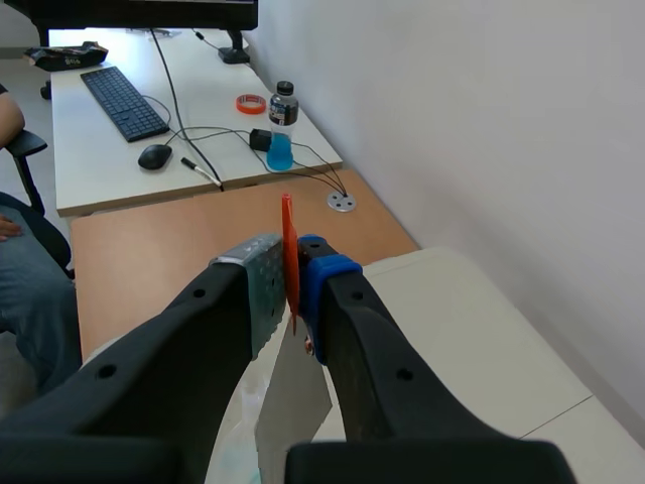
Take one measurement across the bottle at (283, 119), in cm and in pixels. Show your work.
True size ≈ 23.1 cm
Edges: (281, 170), (285, 81)
Apparent size = √((285 − 281)² + (170 − 81)²) = 89 px
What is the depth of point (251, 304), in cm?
10.4
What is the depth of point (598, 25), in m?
0.48
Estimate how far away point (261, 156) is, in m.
1.07
